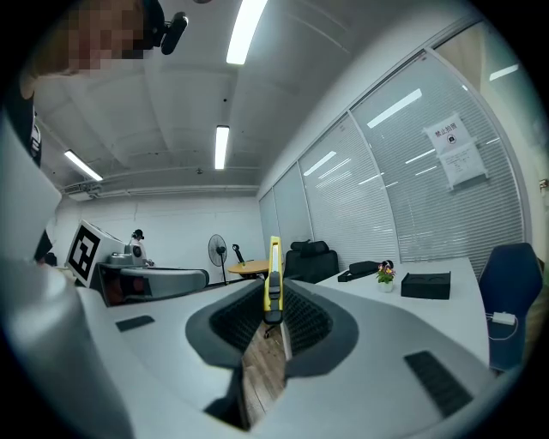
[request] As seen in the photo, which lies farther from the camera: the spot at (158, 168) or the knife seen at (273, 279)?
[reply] The spot at (158, 168)
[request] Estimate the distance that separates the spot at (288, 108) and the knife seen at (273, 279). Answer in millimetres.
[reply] About 2861 millimetres
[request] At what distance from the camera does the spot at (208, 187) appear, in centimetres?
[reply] About 310.8 centimetres
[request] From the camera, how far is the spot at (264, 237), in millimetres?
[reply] About 3672 millimetres
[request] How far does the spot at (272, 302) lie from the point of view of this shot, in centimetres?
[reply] About 9.8 centimetres
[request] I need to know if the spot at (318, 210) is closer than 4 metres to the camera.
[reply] Yes
